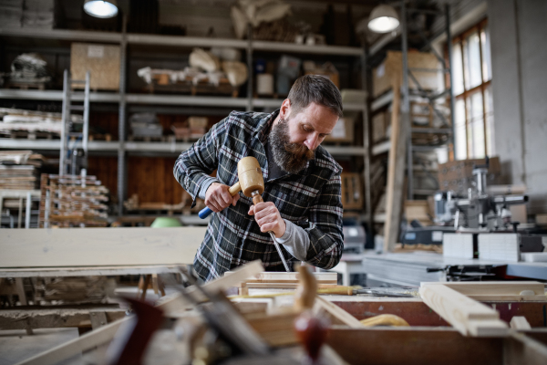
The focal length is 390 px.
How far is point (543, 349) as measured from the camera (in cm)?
70

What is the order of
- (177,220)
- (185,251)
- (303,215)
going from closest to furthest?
(303,215) → (185,251) → (177,220)

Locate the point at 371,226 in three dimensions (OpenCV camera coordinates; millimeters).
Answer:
(1944, 877, 7816)

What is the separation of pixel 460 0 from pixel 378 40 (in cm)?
161

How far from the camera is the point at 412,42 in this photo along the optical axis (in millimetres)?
8055

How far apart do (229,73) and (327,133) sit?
19.2 feet

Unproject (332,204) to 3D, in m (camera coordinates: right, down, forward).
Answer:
(0.29, 0.11, 1.91)

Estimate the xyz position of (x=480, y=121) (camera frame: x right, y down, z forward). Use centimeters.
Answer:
(384, -112, 729)

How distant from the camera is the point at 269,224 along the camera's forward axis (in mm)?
1484

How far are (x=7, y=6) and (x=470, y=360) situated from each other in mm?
8803

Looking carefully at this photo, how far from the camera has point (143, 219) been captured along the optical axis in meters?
6.95

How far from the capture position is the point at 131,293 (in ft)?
18.1

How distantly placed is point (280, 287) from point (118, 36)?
717 centimetres

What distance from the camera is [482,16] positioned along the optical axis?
7129 millimetres

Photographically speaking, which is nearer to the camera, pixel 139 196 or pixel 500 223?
pixel 500 223

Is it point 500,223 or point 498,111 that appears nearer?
point 500,223

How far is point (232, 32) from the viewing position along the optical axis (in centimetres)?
863

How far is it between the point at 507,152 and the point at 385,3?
12.6ft

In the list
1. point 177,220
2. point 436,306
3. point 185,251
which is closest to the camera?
point 436,306

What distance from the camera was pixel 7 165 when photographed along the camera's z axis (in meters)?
6.05

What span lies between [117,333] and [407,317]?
0.76 metres

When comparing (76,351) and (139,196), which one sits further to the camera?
(139,196)

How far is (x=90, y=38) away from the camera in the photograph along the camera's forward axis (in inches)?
284
